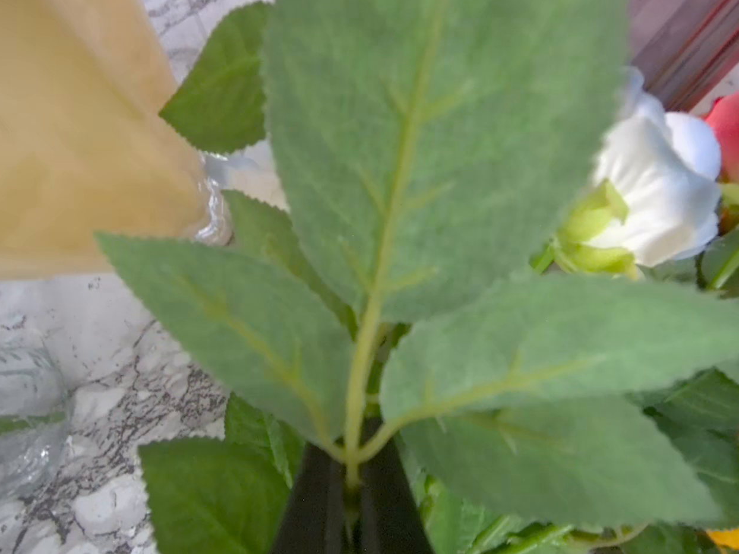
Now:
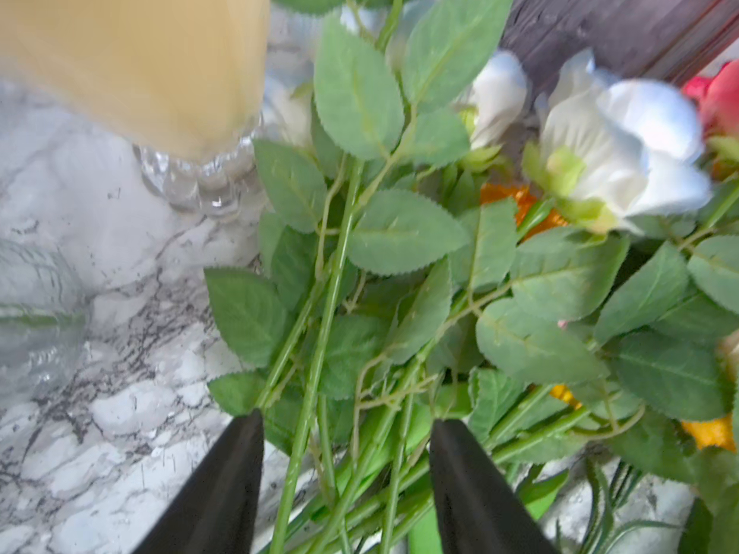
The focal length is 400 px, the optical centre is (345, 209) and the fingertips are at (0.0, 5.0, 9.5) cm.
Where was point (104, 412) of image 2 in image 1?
[85, 510]
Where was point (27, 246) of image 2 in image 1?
[6, 348]
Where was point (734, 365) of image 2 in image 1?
out of view
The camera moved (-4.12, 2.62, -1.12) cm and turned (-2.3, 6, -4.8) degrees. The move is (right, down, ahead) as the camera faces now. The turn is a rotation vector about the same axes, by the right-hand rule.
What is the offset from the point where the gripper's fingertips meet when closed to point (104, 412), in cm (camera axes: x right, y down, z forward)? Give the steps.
In image 1: (85, 510)
Lens distortion: small
Without the rotation = (85, 510) rotated by (2.3, -6, 4.8) degrees = (4, 483)
Parallax in x = 4 − 104 = -100 px
Pixels from centre = 4 − 345 = -341 px
Depth = (focal length × move right − pixels from centre × move ahead) / parallax = (400 × (-4.12) − (-341) × (-1.12)) / (-100) = (-1648 − 381.92) / (-100) = -2029.92 / (-100) = 20.3 cm
Right of the camera ≈ -12.3 cm
Down from the camera ≈ 9.6 cm
From the fingertips = (right, down, depth) − fingertips = (-12.3, 9.6, 20.3) − (0.0, 5.0, 9.5) = (-12.3, 4.6, 10.8) cm
If I closed now, would that point be between the fingertips? no
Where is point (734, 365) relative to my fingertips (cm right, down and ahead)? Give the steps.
In image 1: out of view, so can't triangulate
Estimated depth ≈ 17.2 cm
Right of the camera ≈ 16.8 cm
Down from the camera ≈ 6.3 cm
From the fingertips = (right, down, depth) − fingertips = (16.8, 6.3, 17.2) − (0.0, 5.0, 9.5) = (16.8, 1.3, 7.7) cm
If I closed now, would that point be between the fingertips? no
